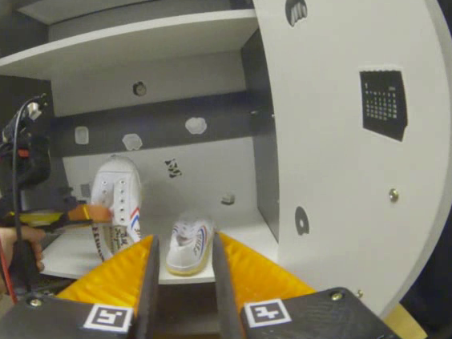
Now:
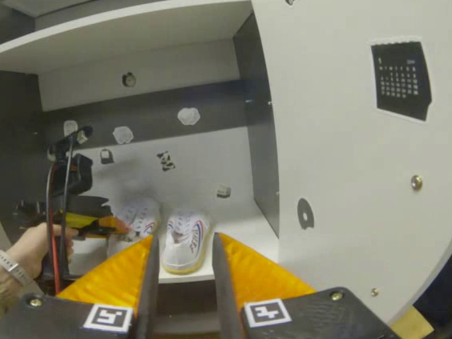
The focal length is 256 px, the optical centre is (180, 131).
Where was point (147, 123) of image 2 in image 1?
[156, 131]
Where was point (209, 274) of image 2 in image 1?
[210, 276]
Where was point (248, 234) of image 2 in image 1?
[250, 238]
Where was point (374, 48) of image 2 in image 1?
[362, 74]
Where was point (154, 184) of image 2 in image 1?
[160, 190]
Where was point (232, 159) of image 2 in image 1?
[237, 168]
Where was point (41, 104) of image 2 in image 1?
[53, 110]
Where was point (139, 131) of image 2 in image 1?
[148, 139]
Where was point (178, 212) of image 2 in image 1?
[183, 218]
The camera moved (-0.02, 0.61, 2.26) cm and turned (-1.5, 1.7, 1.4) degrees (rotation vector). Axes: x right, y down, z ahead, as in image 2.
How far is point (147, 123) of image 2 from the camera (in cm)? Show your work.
Match in image 1: (156, 131)
Lens distortion: small
Without the rotation = (156, 131) rotated by (1.5, -1.7, -1.4) degrees = (148, 125)
Parallax in y = 125 - 123 = 2 px, too small to triangulate
Depth ≈ 61.0 cm
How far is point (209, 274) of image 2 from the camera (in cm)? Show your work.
Match in image 1: (210, 276)
Lens distortion: too large to triangulate
Depth ≈ 36.8 cm
